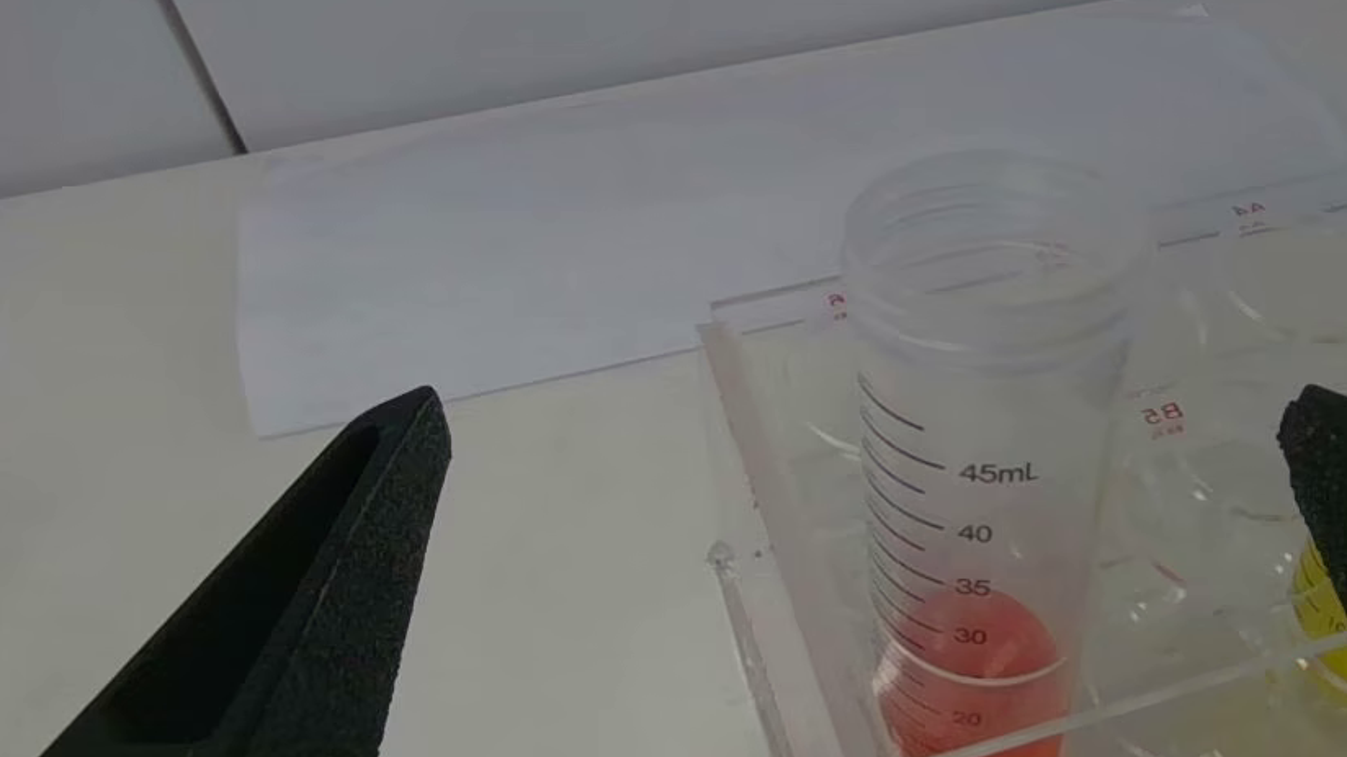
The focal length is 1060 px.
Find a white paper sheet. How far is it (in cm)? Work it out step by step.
Position in the image: (507, 254)
Edge pixels: (240, 305), (1297, 84)
Size in pixels = √((1297 - 240)² + (305 - 84)²) = 1080 px
True size ≈ 30.8 cm
Depth = focal length · true size / size in pixels = 1060 · 30.8 / 1080 = 30.2 cm
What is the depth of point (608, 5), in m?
0.310
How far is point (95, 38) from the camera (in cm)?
27.7
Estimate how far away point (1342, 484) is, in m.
0.110
